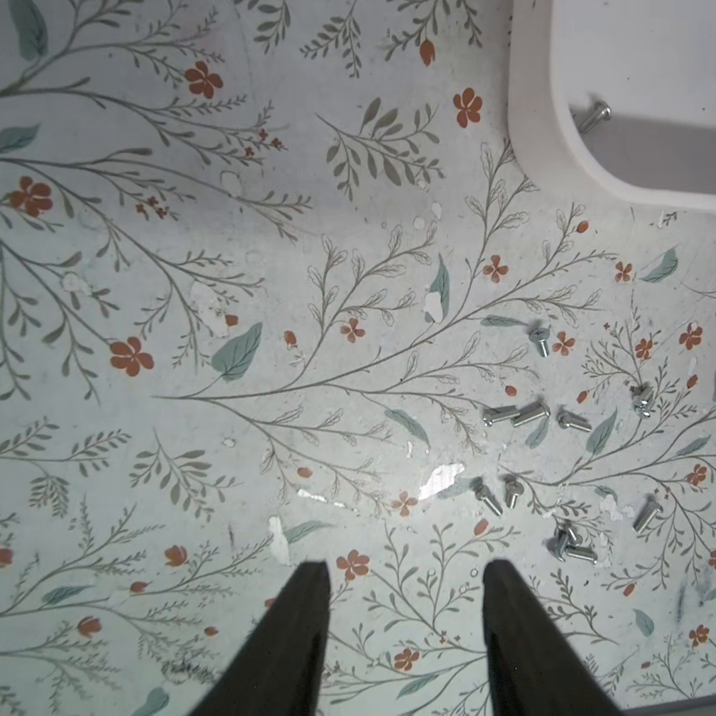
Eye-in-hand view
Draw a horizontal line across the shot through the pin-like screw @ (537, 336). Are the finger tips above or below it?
below
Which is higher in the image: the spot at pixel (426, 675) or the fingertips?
the fingertips
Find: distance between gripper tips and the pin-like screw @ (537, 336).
~6.3 in
